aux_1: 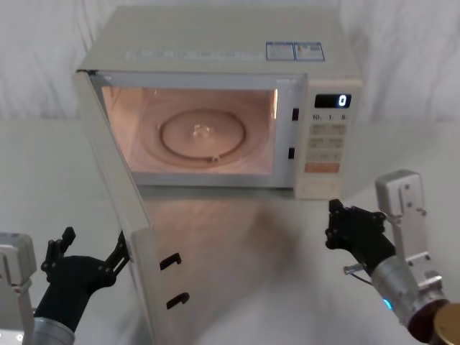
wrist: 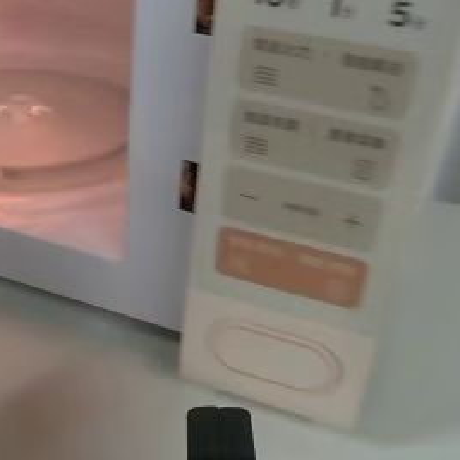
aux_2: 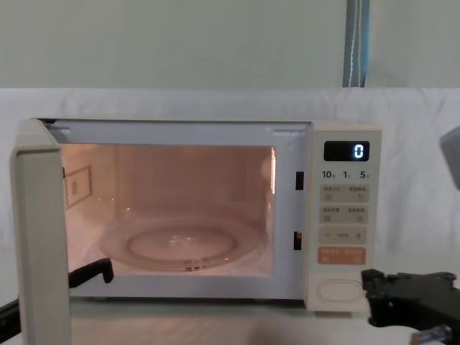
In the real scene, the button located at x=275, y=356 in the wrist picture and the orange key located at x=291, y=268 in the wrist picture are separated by 0.046 m, point to point.
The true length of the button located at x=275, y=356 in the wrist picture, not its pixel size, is 0.057 m.
